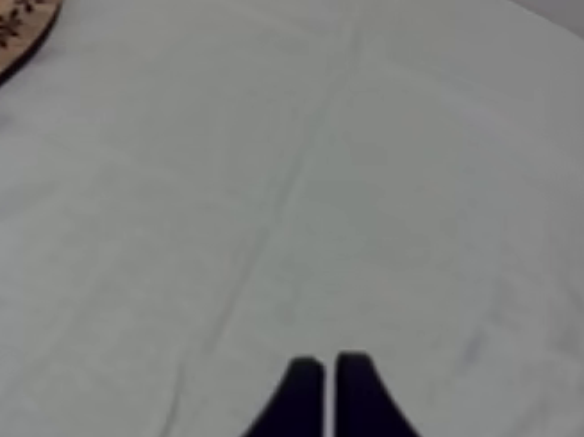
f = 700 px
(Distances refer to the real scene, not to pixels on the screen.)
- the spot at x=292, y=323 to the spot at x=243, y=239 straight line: 53 mm
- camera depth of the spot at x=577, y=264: 377 mm
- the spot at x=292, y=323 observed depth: 313 mm
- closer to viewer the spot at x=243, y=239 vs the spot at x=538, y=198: The spot at x=243, y=239
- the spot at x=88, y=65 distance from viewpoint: 413 mm
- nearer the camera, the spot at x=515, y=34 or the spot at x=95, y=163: The spot at x=95, y=163
